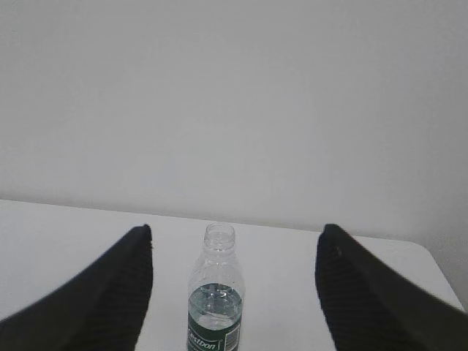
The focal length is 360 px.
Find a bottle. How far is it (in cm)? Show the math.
Position in the image: (216, 293)
Opposite edges: (189, 286), (244, 288)
Size in the image = sqrt((244 - 189)^2 + (288 - 286)^2) = 55 px
Real size: about 5.5 cm
Distance = focal length * real size / size in the image = 360 * 5.5 / 55 = 36.0 cm
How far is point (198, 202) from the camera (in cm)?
66.0
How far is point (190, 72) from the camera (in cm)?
55.2
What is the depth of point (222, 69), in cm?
54.5
